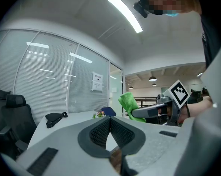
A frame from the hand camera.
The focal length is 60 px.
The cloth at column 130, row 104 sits 16.7 centimetres from the camera.
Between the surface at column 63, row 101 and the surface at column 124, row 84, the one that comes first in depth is the surface at column 63, row 101.
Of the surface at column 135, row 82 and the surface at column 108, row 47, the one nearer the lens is the surface at column 108, row 47.
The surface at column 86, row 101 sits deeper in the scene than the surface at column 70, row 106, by 26.2 centimetres.
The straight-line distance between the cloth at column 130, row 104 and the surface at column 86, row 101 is 119.7 centimetres.
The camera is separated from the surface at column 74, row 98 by 99.4 centimetres.
